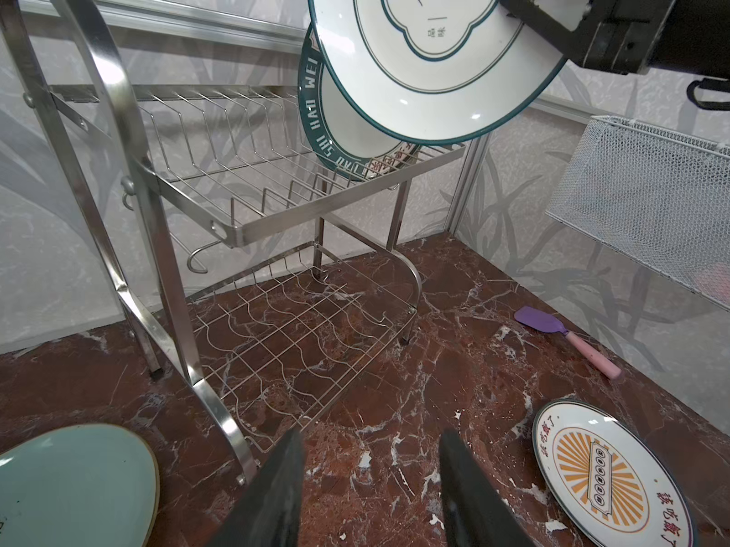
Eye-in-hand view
lens-to-purple spatula @ [565, 331] distance - 61.3 cm
distance camera to the celadon plate @ [48, 482] - 33.0 cm
pixel [717, 25] vs pixel [704, 239] nearer camera - Pixel [717, 25]
depth of pixel [666, 418] - 51.6 cm
